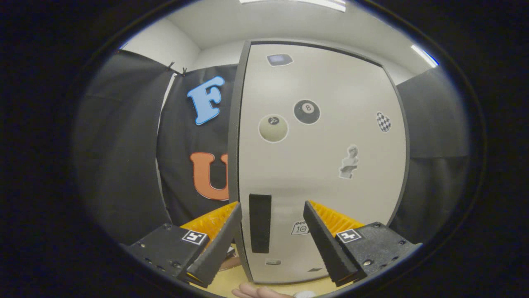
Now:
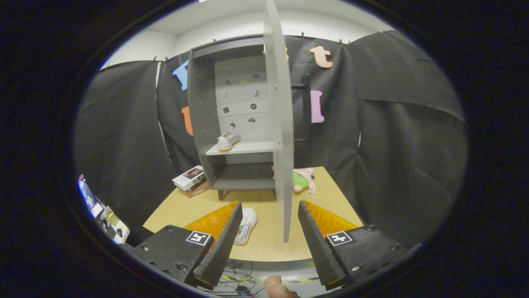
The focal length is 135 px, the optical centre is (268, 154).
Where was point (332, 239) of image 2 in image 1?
on the gripper
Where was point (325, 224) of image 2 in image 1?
on the gripper
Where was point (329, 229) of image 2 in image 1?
on the gripper
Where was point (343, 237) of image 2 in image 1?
on the gripper
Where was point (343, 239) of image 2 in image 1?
on the gripper
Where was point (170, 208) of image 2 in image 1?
out of view
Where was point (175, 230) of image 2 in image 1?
on the gripper
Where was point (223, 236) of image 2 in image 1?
on the gripper
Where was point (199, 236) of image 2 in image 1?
on the gripper
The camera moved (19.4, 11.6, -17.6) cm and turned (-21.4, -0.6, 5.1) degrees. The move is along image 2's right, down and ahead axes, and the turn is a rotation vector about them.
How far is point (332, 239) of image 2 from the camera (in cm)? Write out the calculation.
Same point in image 1: it moves with the camera, so can't triangulate
Depth by eye ≈ 6.1 cm
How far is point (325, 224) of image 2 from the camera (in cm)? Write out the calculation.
Same point in image 1: it moves with the camera, so can't triangulate
Depth by eye ≈ 9.0 cm
